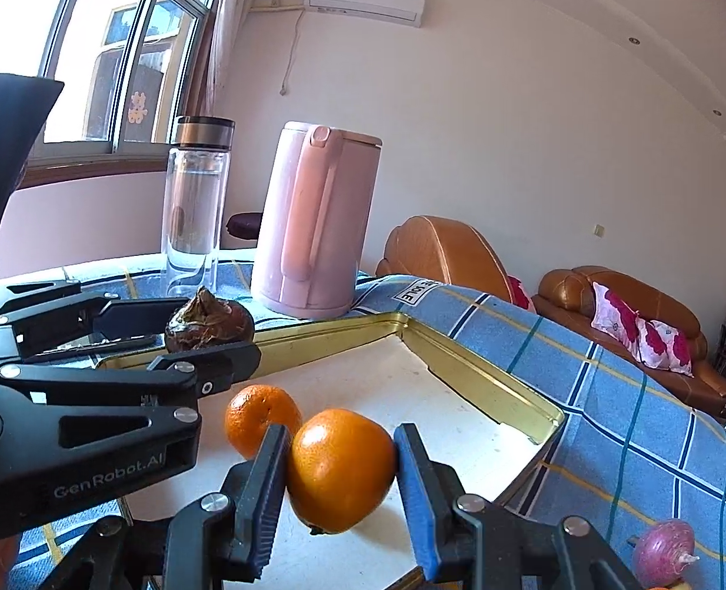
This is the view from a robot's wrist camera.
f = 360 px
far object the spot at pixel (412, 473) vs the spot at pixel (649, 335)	spot at pixel (649, 335)
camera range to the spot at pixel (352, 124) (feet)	7.4
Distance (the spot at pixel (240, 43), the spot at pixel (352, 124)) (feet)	3.4
